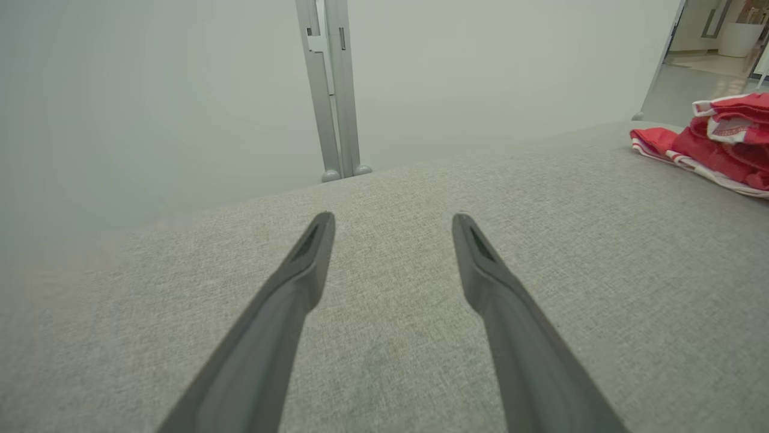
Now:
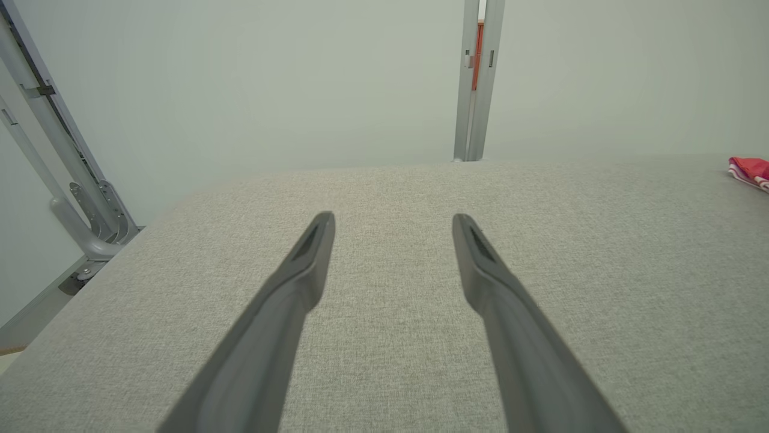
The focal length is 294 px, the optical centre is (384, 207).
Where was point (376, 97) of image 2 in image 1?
[193, 103]
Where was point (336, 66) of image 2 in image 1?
[113, 63]
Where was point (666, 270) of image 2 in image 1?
[657, 369]
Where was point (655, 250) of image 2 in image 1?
[622, 321]
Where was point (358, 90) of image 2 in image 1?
[160, 96]
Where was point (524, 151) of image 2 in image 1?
[405, 150]
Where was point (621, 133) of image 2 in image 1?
[500, 116]
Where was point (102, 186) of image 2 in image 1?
out of view
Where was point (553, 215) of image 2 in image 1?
[449, 279]
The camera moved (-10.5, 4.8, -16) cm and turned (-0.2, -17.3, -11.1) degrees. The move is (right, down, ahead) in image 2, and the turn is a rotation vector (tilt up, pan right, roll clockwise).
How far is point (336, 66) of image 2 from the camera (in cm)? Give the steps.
Match in image 1: (113, 63)
Lens distortion: too large to triangulate
Estimated depth ~ 66.6 cm
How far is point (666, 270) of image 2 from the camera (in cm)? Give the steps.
Match in image 1: (657, 369)
Lens distortion: too large to triangulate
Estimated depth ~ 25.0 cm
